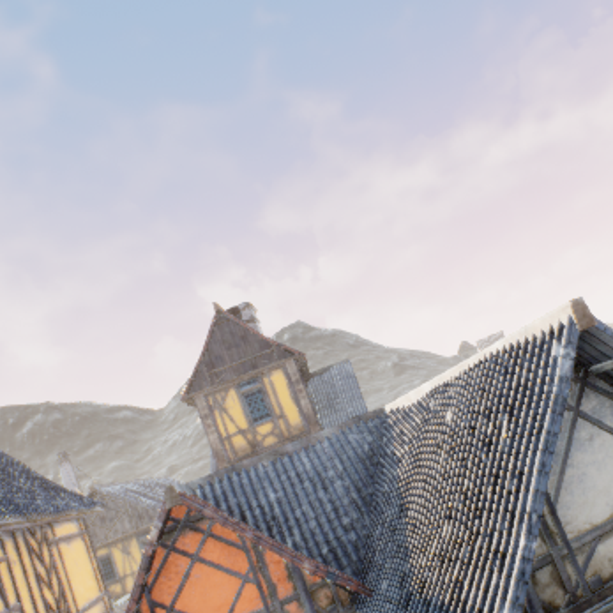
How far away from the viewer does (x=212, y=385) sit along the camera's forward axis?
22670mm

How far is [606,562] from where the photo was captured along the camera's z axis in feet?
18.2

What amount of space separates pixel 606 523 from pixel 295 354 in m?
17.3

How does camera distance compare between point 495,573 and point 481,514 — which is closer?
point 495,573

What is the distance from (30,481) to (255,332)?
30.7 feet

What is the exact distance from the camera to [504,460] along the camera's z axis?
18.7 feet

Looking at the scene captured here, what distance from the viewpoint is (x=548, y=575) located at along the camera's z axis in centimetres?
544

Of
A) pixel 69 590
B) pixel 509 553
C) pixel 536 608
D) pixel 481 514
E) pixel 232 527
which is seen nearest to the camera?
pixel 509 553

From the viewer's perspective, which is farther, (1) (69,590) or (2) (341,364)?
(2) (341,364)

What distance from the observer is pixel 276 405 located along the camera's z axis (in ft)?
73.1

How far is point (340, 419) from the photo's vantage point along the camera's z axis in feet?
84.8

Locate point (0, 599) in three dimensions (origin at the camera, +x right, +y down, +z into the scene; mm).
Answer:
(-5164, 5113, 10103)

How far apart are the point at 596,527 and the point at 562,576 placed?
68 centimetres

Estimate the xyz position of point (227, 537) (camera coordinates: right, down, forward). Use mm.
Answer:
(-1259, 3862, 9251)

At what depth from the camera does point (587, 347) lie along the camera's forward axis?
19.3ft

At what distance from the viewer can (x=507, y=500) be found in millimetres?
5366

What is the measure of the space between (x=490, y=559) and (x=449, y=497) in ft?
5.76

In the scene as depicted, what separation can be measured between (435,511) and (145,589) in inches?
189

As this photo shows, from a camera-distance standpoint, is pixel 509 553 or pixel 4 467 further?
pixel 4 467

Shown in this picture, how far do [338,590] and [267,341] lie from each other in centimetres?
1443

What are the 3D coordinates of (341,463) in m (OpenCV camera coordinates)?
(0.80, 3.39, 11.70)

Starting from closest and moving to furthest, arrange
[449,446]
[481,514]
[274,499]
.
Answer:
1. [481,514]
2. [449,446]
3. [274,499]

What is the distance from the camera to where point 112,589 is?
1182 inches
